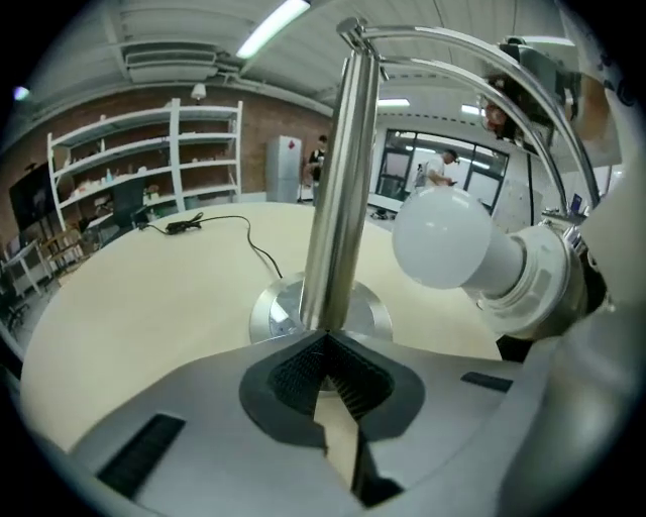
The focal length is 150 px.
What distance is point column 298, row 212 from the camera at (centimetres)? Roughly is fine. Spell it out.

Fifty-six centimetres

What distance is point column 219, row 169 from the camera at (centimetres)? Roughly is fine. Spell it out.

Two hundred twenty-seven centimetres

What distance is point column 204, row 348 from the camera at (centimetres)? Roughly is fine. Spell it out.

Eleven centimetres

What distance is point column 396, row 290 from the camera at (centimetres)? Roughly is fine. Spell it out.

Twenty-four centimetres

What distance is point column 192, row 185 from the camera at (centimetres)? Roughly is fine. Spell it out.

Two hundred three centimetres

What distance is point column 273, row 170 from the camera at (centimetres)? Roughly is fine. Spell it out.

Two hundred eighty centimetres

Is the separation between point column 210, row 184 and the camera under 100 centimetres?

No

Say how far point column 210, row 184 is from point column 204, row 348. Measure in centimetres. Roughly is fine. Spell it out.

Three hundred twenty-nine centimetres

